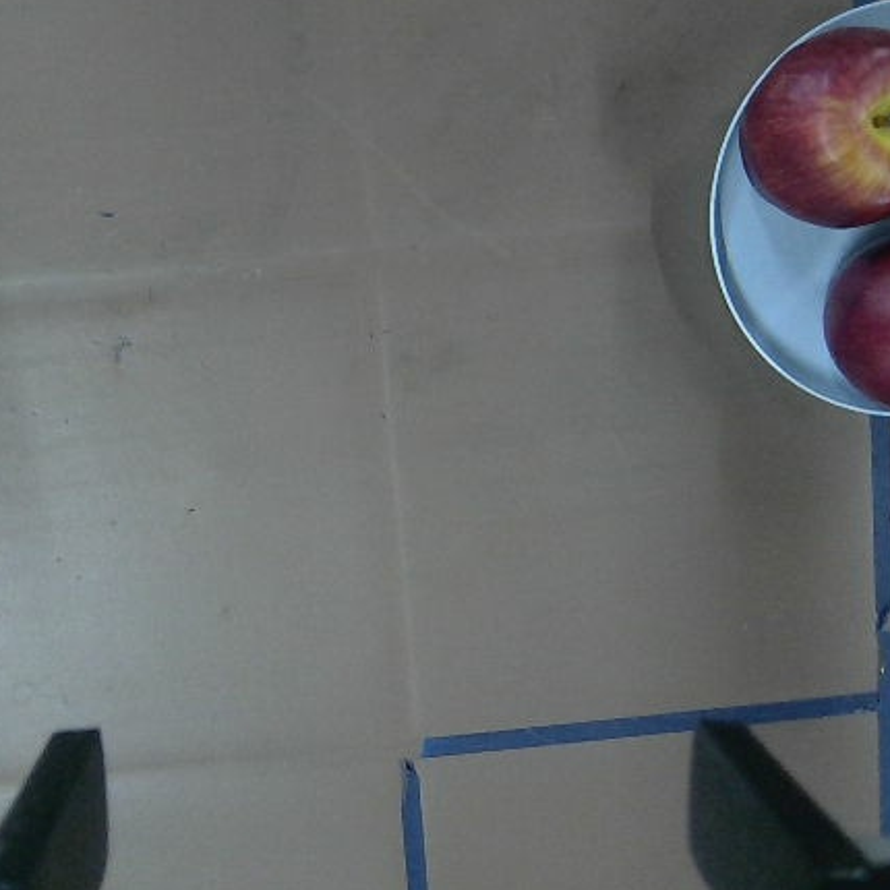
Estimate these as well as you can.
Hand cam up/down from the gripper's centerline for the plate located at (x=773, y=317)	Up
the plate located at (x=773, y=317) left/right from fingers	0.195 m right
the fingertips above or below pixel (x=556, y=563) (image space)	Below
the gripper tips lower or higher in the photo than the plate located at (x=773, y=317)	Lower
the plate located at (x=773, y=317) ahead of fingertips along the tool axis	0.286 m
